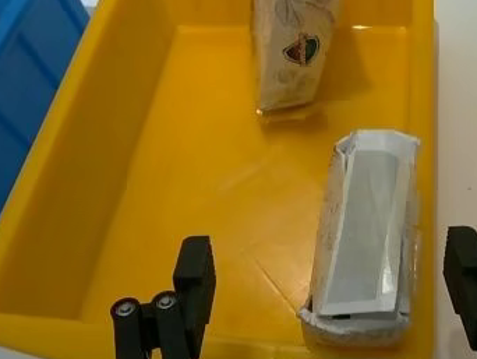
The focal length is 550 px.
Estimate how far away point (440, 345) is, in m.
0.255
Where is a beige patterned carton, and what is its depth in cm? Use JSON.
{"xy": [293, 14], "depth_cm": 26.1}
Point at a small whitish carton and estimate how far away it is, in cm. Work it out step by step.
Location: (370, 232)
Opposite edges: (351, 340), (387, 130)
Size in the image = sqrt((387 - 351)^2 + (340 - 130)^2) = 213 px
Physical size: about 7.1 cm
Depth = focal length * physical size / size in the image = 550 * 7.1 / 213 = 18.3 cm
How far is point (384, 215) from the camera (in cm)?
16.8
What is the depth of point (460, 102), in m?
0.324
